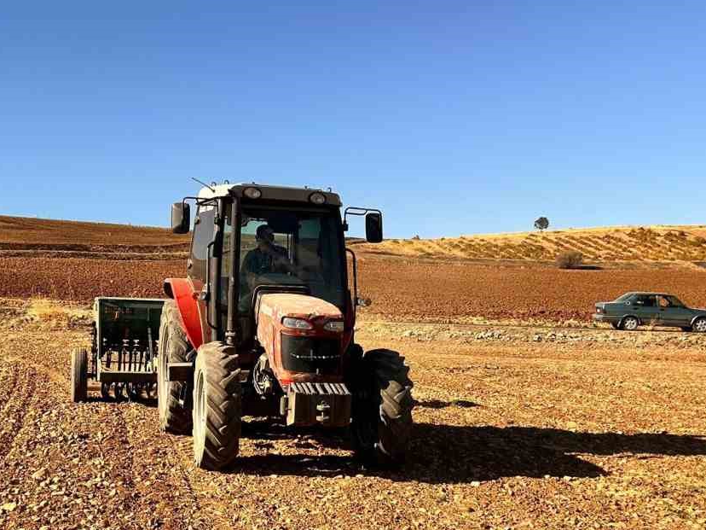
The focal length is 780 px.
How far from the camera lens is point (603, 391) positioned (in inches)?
542

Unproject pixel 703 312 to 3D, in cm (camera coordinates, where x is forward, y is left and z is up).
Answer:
(2859, -1231, -179)

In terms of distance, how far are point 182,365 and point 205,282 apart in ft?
3.12

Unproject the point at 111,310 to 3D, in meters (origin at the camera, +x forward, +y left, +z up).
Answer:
(11.01, 3.48, -0.65)

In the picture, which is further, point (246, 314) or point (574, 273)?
point (574, 273)

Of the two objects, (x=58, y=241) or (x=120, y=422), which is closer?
(x=120, y=422)

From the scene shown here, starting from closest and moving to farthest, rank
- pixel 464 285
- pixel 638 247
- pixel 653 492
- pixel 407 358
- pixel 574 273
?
pixel 653 492
pixel 407 358
pixel 464 285
pixel 574 273
pixel 638 247

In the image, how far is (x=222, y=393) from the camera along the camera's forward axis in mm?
6930

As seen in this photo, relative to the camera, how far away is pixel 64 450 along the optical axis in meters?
7.58

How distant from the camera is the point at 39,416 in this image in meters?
9.32

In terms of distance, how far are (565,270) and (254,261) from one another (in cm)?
5912

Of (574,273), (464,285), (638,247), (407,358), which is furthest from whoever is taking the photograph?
(638,247)

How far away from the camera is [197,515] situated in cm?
579

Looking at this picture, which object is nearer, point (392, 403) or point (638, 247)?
point (392, 403)

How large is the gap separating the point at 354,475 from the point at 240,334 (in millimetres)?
1873

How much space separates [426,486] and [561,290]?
4048 cm

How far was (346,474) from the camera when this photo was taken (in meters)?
7.28

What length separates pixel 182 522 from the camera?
559 centimetres

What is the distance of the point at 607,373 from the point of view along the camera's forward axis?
16.5 meters

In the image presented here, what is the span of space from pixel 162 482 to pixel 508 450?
155 inches

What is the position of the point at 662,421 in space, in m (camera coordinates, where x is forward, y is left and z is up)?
(10.96, -4.26, -2.18)

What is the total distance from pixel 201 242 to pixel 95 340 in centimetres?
300

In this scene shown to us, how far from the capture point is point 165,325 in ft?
30.5
